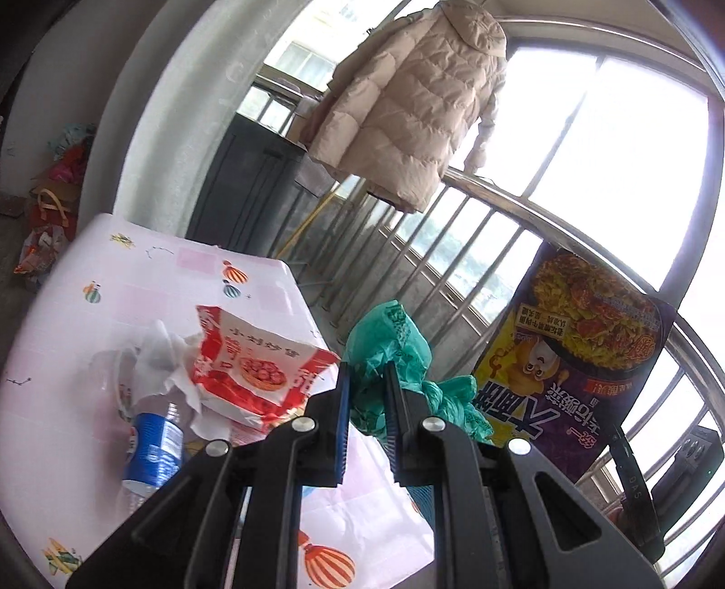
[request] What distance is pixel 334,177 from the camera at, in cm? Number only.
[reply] 93.6
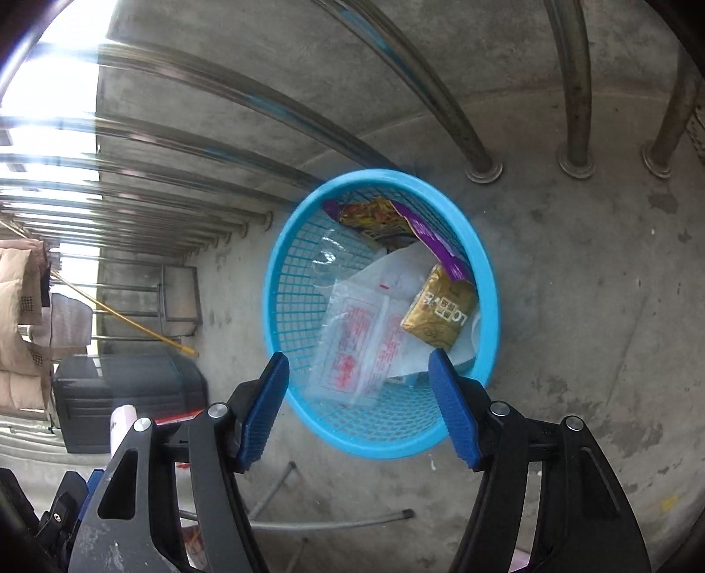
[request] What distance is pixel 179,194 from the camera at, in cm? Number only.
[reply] 54.3
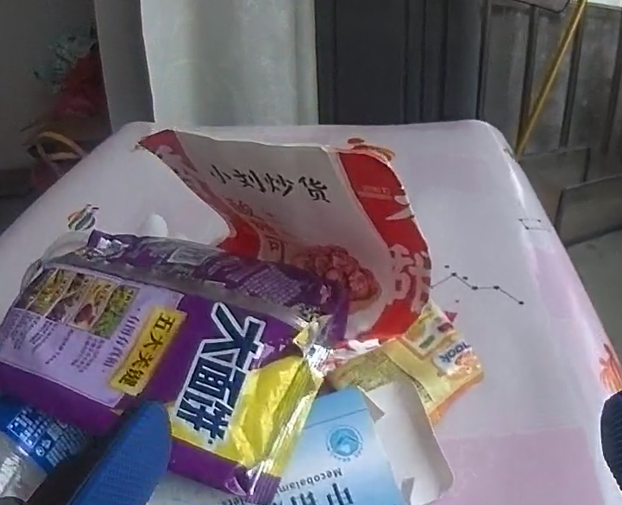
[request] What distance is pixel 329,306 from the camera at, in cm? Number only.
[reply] 28.7
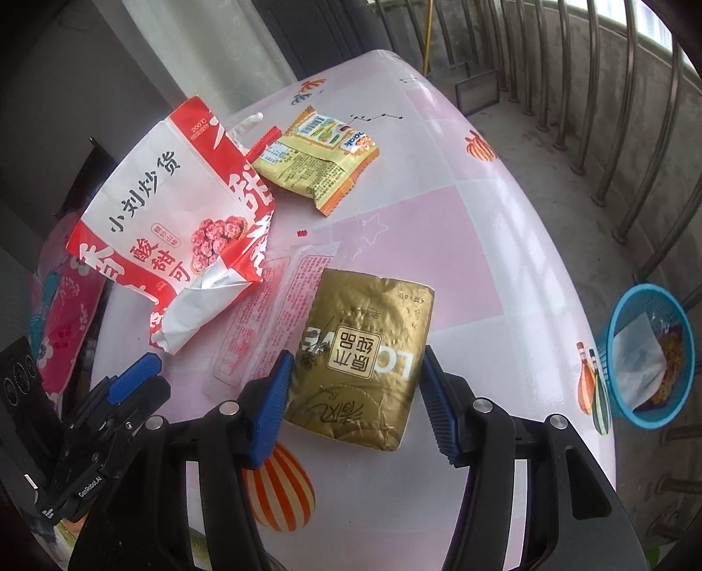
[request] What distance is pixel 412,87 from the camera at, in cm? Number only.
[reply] 27.7
